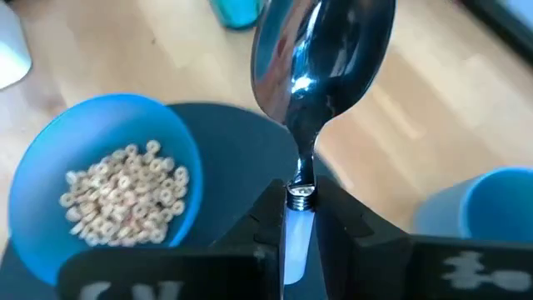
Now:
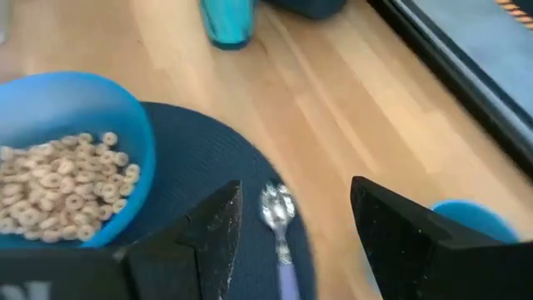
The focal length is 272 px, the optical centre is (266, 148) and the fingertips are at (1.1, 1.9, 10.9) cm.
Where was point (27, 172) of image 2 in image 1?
[94, 191]
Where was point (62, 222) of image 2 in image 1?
[135, 229]
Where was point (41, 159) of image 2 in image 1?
[102, 178]
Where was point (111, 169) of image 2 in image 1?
[162, 176]
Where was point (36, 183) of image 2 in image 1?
[104, 200]
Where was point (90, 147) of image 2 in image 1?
[138, 157]
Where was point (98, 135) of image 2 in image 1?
[142, 144]
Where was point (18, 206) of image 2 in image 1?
[97, 221]
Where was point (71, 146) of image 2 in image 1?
[122, 160]
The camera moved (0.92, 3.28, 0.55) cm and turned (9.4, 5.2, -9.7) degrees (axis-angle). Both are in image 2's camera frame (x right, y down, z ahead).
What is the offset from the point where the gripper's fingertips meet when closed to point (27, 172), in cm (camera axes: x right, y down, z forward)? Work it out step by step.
Match in image 1: (94, 191)
Lens distortion: small
Without the rotation = (94, 191) rotated by (-9.4, -5.2, 9.7) degrees = (41, 207)
Parallax in y = 207 - 172 = 35 px
Pixels from centre = 207 - 148 = 59 px
Depth = (focal length · move down - pixels from centre · move ahead) / parallax = (272 · 3.28 - 59 · 0.55) / 35 = (892.16 - 32.45) / 35 = 859.71 / 35 = 24.6 cm
Right of the camera ≈ -21.9 cm
Down from the camera ≈ 2.3 cm
Offset = (right, down, depth) - fingertips = (-21.9, 2.3, 24.6) - (1.1, 1.9, 10.9) = (-23.0, 0.4, 13.7) cm
Would closing now pinch that exact spot? no
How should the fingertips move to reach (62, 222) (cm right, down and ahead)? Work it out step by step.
Match in image 1: (135, 229)
Lens distortion: small
Without the rotation = (135, 229) rotated by (-9.4, -5.2, 9.7) degrees = (76, 257)
Parallax in y = 257 - 222 = 35 px
Pixels from centre = 257 - 148 = 109 px
Depth = (focal length · move down - pixels from centre · move ahead) / parallax = (272 · 3.28 - 109 · 0.55) / 35 = (892.16 - 59.95) / 35 = 832.21 / 35 = 23.8 cm
Right of the camera ≈ -18.0 cm
Down from the camera ≈ 6.5 cm
Offset = (right, down, depth) - fingertips = (-18.0, 6.5, 23.8) - (1.1, 1.9, 10.9) = (-19.1, 4.6, 12.9) cm
Would closing now pinch that exact spot? no
